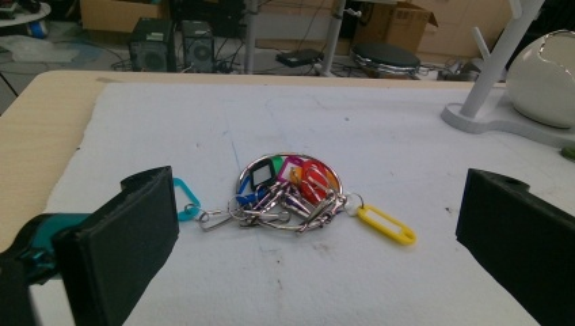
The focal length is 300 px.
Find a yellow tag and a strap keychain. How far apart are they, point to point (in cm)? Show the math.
Yellow tag: at (402, 234), depth ≈ 22.0 cm
Strap keychain: at (288, 181), depth ≈ 23.6 cm
Difference in the image plane ≈ 9.4 cm
Depth difference = 23.6 - 22.0 = 1.6 cm
Distance = sqrt(difference in the image plane^2 + depth difference^2) = sqrt(9.4^2 + 1.6^2) = 9.5 cm
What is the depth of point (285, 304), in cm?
17.0
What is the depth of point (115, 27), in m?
2.048
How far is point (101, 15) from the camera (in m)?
2.001
